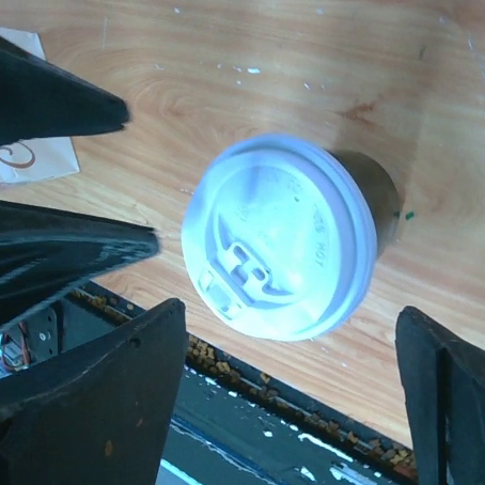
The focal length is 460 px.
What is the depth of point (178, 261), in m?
0.363
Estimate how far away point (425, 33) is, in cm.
23.5
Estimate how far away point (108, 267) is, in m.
0.164
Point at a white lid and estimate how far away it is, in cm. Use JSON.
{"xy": [280, 229], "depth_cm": 18.5}
